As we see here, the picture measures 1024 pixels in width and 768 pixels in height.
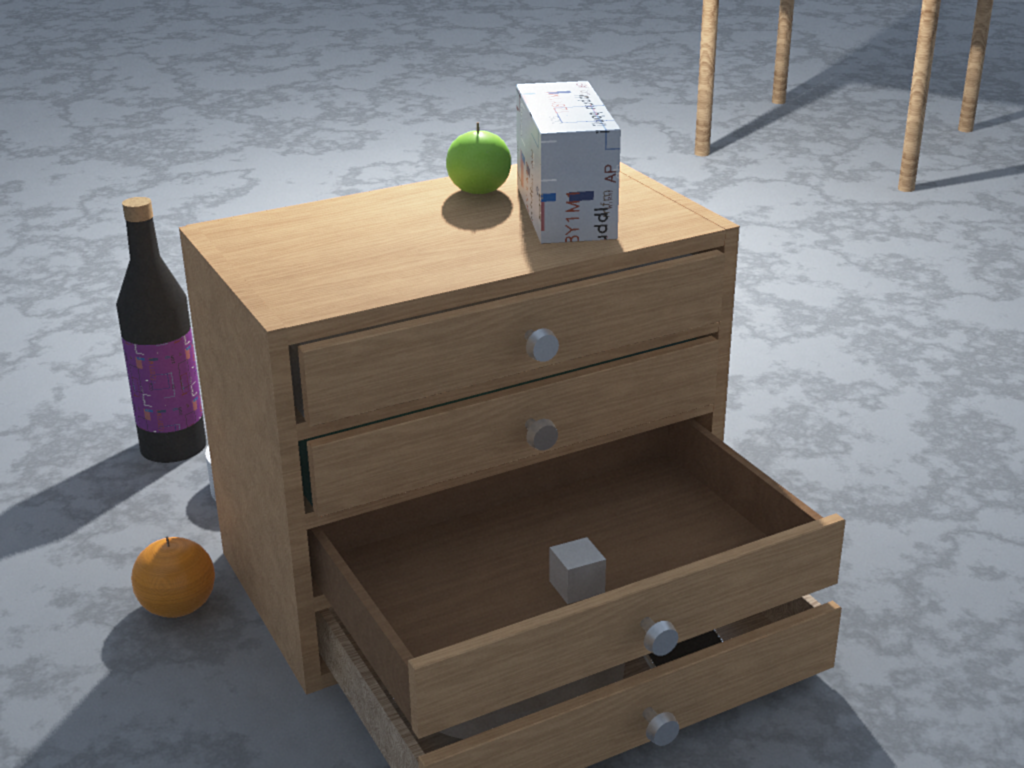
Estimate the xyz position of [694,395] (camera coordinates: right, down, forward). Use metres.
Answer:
(0.169, 0.011, 1.238)

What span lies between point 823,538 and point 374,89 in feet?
6.525

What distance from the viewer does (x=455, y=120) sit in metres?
2.666

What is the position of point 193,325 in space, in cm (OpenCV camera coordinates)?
(-29.6, -5.4, 124.5)

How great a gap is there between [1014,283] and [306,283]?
123.8 centimetres

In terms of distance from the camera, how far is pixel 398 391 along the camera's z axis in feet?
3.541

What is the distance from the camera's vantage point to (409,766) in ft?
3.389

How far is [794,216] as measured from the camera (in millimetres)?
2187

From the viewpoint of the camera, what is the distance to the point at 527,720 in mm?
1031

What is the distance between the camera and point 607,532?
121.7cm

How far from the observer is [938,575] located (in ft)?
4.352

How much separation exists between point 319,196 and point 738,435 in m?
1.010

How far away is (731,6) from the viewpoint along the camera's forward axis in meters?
3.522

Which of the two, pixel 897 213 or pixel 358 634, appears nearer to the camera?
pixel 358 634

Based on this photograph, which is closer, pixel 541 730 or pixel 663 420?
pixel 541 730

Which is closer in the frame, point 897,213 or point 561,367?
point 561,367

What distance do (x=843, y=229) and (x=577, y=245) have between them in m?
1.092

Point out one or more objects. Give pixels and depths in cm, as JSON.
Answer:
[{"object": "bottle", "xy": [158, 346], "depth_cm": 146.1}, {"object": "box", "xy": [568, 162], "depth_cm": 113.0}]
